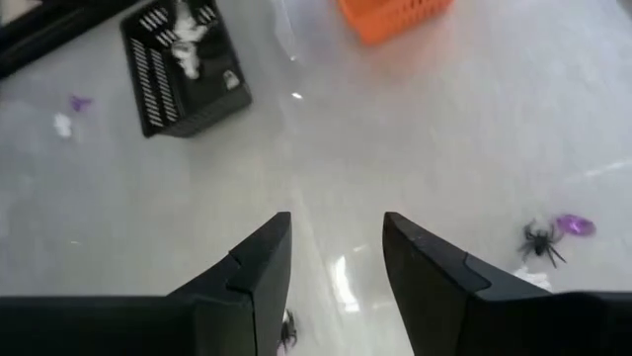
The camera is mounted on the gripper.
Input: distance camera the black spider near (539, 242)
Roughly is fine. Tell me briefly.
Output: Approximately 0.24 meters.
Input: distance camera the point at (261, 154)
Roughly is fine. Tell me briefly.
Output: Approximately 0.33 meters.
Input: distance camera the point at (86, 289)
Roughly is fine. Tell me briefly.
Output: Approximately 0.35 meters.
